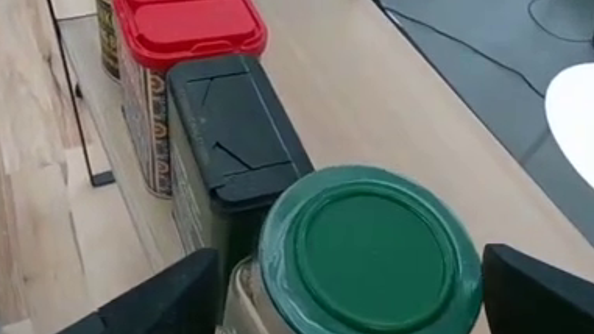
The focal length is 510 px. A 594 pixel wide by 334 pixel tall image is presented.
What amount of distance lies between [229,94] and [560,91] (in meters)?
0.82

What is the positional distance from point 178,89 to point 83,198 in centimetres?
26.8

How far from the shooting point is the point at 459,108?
29.6cm

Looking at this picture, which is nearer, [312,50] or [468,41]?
[312,50]

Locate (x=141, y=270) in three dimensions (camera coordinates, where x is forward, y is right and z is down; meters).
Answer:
(0.359, -0.110, 0.073)

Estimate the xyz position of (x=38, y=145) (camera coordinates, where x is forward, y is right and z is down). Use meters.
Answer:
(0.410, -0.207, -0.017)

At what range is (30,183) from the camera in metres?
0.39

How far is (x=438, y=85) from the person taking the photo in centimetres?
30.7

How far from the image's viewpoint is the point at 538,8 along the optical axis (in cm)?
235.2

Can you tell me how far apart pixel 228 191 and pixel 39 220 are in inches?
11.48

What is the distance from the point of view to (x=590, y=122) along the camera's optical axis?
0.79 meters

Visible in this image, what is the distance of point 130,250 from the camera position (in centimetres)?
36.8

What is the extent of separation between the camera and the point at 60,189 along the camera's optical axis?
389 mm

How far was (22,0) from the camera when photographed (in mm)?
516

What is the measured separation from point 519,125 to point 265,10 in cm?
170.6

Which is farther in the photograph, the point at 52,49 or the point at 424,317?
the point at 52,49

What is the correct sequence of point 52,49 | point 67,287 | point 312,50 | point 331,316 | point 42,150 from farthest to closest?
point 52,49
point 42,150
point 67,287
point 312,50
point 331,316
